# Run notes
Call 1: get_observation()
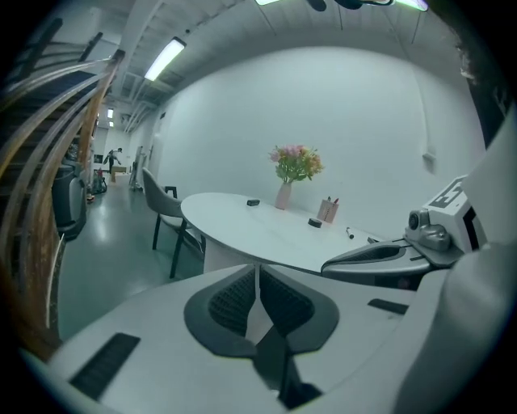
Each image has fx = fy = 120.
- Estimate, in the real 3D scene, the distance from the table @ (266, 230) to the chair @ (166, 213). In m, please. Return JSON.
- {"value_m": 0.745}
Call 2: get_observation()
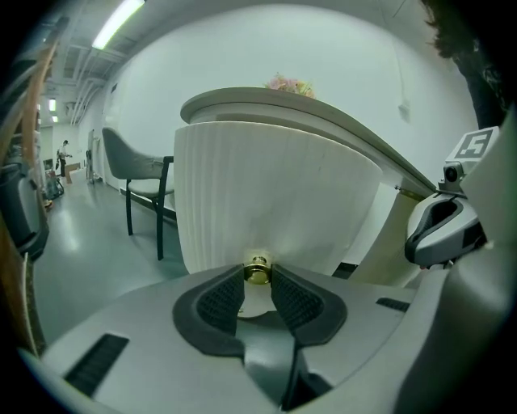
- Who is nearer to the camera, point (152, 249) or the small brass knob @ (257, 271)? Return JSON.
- {"value": "small brass knob @ (257, 271)"}
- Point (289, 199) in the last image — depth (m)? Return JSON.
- {"value_m": 0.098}
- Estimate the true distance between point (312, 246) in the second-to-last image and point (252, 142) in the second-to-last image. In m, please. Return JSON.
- {"value_m": 0.870}
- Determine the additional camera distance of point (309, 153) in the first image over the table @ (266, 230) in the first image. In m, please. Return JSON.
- {"value_m": 0.226}
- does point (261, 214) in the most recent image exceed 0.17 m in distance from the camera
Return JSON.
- {"value": false}
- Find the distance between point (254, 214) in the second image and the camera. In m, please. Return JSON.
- {"value_m": 0.103}
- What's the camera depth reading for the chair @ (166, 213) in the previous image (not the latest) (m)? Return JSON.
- {"value_m": 0.694}
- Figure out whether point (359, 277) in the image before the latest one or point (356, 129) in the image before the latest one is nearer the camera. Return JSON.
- {"value": "point (359, 277) in the image before the latest one"}
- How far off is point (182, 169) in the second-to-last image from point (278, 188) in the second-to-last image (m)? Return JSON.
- {"value_m": 1.278}
